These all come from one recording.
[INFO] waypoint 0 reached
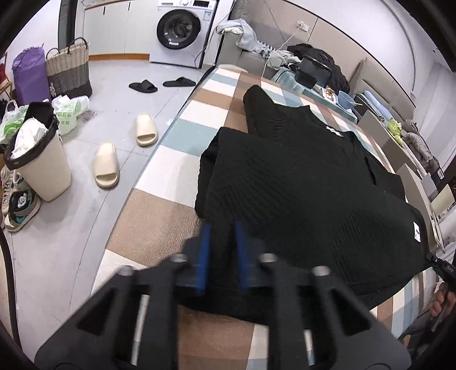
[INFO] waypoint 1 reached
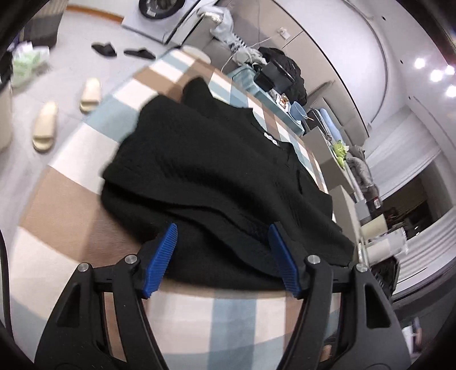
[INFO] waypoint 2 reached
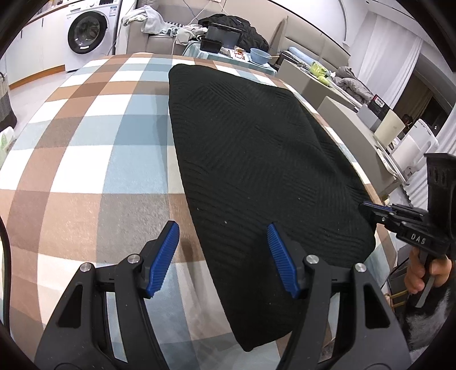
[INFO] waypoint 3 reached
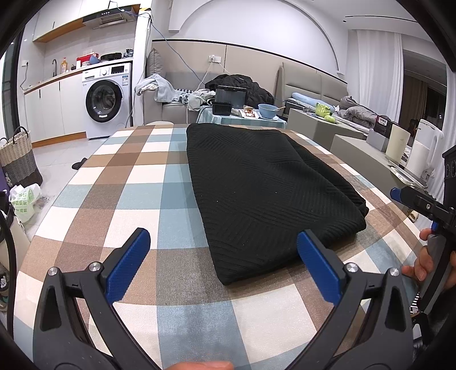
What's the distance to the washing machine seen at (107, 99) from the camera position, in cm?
187.0

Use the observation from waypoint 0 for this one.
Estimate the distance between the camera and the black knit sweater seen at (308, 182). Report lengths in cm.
19.8

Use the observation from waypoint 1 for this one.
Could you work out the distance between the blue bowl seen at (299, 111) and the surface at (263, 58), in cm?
74.5

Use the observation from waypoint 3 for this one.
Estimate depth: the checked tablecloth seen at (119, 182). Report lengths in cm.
29.8

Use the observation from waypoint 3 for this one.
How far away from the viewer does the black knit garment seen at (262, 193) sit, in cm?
29.2

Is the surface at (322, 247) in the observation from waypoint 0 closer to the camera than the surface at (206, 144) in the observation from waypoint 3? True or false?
True.

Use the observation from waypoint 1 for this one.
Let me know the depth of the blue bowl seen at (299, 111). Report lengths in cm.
151.7

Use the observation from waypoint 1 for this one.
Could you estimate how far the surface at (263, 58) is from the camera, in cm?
158.4

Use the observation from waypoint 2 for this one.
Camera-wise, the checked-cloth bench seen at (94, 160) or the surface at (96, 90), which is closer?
checked-cloth bench seen at (94, 160)

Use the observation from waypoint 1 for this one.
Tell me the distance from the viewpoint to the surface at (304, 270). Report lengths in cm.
6.6

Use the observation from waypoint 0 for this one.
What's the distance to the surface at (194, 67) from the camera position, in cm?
200.9

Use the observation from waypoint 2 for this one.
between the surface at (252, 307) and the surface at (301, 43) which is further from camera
surface at (301, 43)

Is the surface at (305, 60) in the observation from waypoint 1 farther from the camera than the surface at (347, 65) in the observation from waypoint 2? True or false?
False.

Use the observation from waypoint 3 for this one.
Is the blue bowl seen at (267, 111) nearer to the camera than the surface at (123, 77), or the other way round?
blue bowl seen at (267, 111)

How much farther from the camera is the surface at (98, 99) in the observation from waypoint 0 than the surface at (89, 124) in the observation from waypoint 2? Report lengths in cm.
97.5

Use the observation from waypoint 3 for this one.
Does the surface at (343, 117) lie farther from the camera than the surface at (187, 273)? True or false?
True.

